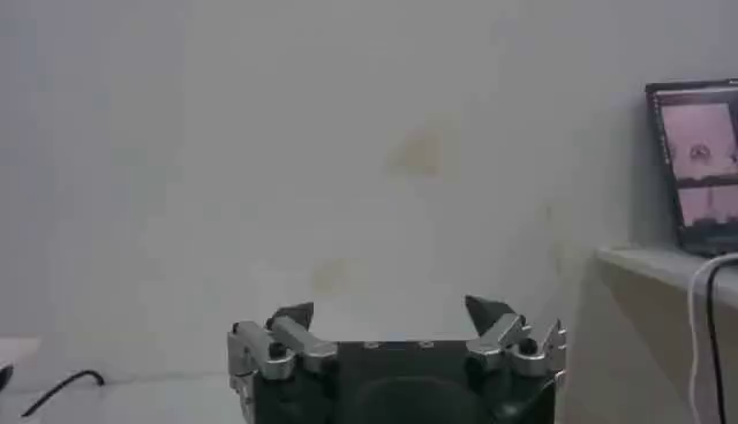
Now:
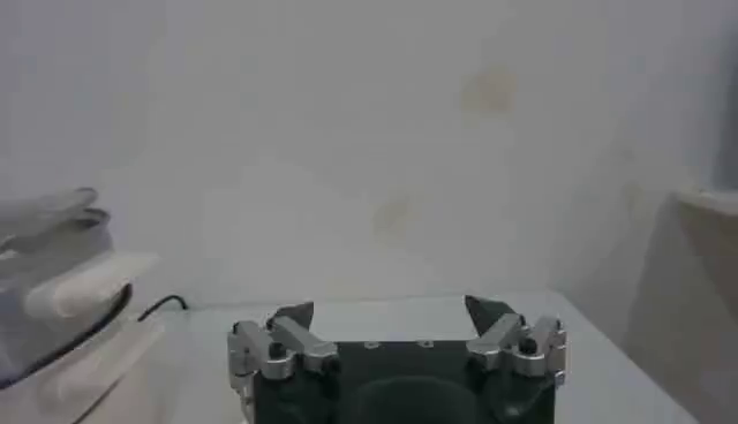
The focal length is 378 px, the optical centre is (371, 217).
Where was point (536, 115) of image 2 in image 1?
[463, 181]
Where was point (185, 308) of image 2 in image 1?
[101, 383]
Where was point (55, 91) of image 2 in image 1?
out of view
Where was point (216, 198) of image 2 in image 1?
[142, 263]
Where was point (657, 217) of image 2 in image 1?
[583, 276]
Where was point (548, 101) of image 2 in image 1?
[472, 168]
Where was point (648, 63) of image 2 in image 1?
[560, 135]
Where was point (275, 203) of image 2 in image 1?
[204, 267]
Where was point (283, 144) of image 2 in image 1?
[214, 208]
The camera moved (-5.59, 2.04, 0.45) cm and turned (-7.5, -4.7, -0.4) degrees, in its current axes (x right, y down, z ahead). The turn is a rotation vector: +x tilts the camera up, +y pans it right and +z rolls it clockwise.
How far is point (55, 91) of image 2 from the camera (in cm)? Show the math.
Match in image 1: out of view, so can't triangulate
Depth by eye ≈ 55.8 cm
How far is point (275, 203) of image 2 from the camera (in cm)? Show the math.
Match in image 1: (204, 267)
Lens distortion: small
With the camera's turn undone = (204, 267) rotated by (7.5, 4.7, 0.4) degrees = (241, 215)
Disparity in x = 241 − 275 = -34 px
Pixels from centre = 241 − 371 = -130 px
Depth = (focal length × move right − pixels from centre × move ahead) / disparity = (378 × (-5.59) − (-130) × 0.45) / (-34) = (-2113.02 − (-58.5)) / (-34) = -2054.52 / (-34) = 60.4 cm
